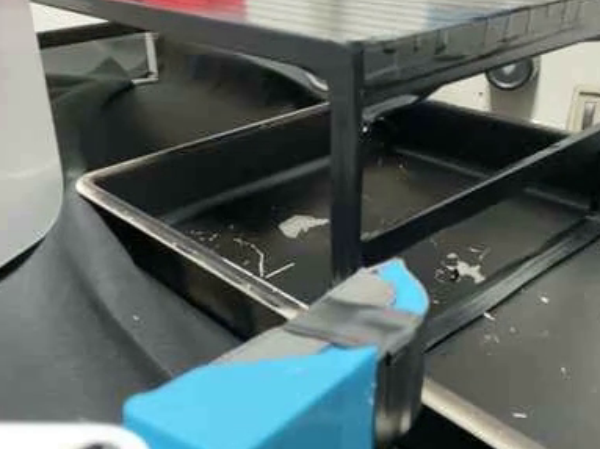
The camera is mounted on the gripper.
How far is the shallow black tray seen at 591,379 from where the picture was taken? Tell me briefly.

About 0.292 meters.

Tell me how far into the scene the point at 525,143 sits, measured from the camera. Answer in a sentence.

I'd estimate 0.458 meters.

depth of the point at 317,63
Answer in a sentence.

It's about 0.232 meters away.

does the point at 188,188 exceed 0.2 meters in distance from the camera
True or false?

true

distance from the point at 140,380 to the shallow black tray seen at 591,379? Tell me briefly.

~0.184 meters

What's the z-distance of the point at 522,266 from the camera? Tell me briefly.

Close to 0.366 meters.

